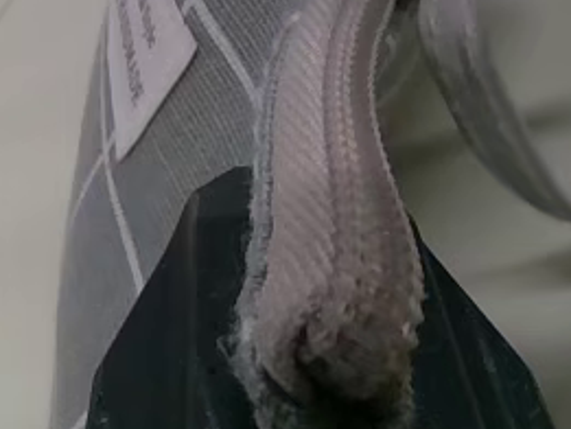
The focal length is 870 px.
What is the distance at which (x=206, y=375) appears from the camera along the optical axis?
0.064 meters

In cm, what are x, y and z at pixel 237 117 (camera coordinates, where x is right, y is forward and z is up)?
(-0.6, 11.0, 1.2)

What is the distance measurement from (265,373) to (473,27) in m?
0.052

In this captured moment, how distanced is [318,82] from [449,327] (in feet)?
0.073

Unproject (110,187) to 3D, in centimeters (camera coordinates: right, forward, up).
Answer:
(-2.8, 13.7, 0.4)

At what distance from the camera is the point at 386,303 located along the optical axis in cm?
6.2

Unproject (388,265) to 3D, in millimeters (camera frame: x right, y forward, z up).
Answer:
(7, 63, -4)

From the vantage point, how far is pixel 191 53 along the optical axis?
11.9 centimetres

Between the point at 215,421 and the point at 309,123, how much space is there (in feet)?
0.080

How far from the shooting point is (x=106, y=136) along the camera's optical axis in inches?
5.63

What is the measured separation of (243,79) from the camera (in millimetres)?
108

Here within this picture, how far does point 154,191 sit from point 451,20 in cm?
5.1

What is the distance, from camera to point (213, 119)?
11.4 centimetres

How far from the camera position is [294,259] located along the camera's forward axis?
2.48 inches

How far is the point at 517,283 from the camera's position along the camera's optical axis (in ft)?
0.449

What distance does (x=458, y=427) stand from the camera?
6.3cm

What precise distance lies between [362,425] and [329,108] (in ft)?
0.082
